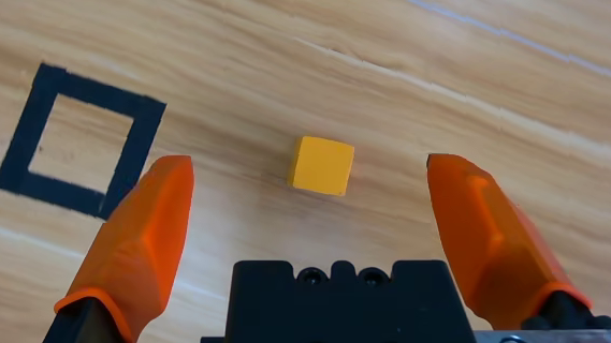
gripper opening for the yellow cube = 4.2 centimeters
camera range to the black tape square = 32.8 centimeters
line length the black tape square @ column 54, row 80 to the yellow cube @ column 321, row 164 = 21.9 centimeters
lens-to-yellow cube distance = 30.5 centimeters
